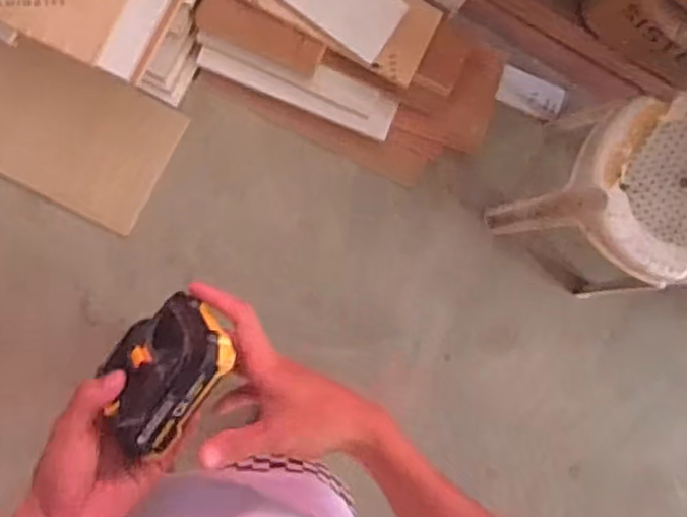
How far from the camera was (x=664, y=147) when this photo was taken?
1.19m

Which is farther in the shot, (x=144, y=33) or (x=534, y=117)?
(x=534, y=117)

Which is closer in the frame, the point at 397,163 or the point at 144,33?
the point at 144,33

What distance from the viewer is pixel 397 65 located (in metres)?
1.39

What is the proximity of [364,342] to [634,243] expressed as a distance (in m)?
0.68

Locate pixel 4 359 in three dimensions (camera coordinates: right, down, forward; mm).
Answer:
(-735, 219, 1511)

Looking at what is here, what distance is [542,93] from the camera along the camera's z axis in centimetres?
159.3

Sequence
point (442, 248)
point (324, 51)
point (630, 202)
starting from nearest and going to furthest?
1. point (630, 202)
2. point (324, 51)
3. point (442, 248)

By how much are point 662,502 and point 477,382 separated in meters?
0.59

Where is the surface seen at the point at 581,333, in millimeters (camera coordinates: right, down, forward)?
(561, 176, 1641)

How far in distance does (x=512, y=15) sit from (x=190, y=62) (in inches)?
26.61

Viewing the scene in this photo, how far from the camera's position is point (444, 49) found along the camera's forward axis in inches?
57.47

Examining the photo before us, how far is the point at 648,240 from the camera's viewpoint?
3.892ft

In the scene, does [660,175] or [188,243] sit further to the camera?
[188,243]

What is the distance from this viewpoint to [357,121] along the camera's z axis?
1510mm

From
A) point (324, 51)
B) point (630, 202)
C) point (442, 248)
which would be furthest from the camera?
point (442, 248)

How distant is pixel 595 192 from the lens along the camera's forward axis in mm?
1198

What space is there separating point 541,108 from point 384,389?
748 mm

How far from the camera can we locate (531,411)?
164.1 centimetres

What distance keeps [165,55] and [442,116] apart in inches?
23.46

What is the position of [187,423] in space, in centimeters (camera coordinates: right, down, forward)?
(-11.6, 12.3, 52.0)

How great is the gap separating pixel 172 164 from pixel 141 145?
0.07 m

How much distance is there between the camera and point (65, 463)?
0.51 m
